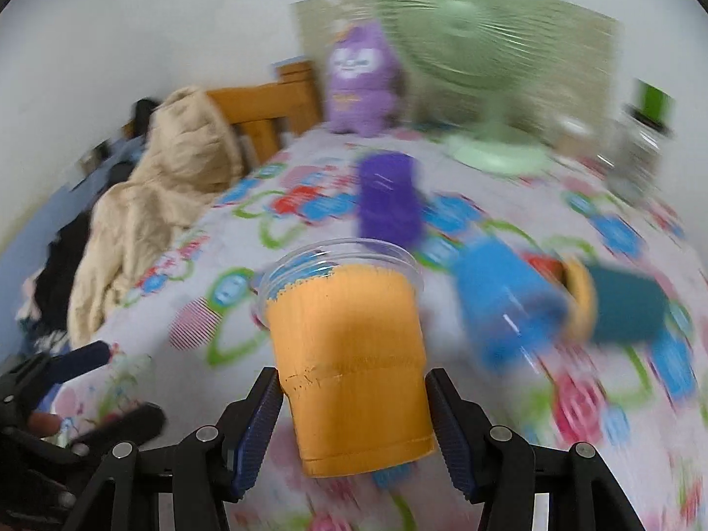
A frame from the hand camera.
Against the purple cup at (390,206) as a reference, what is the depth of the purple plush toy relative to the camera? Answer farther or closer.
farther
Given a 0.09 m finger opening, is the purple cup at (390,206) narrow enough?
yes
Does the purple plush toy appear to the left or to the right of the blue cup at (515,312) in the frame?
left
To be at the purple cup at (390,206), must the blue cup at (515,312) go farther from the camera or closer to it?
farther
Which way across the photo must the blue cup at (515,312) be dragged so that it reaches the purple cup at (390,206)? Answer right or left.
left
Should the purple plush toy go down or up in the frame in order to reach the purple cup at (390,206)?
down
vertically in the picture, does the purple plush toy go down or up to reach the blue cup at (515,312)?
down
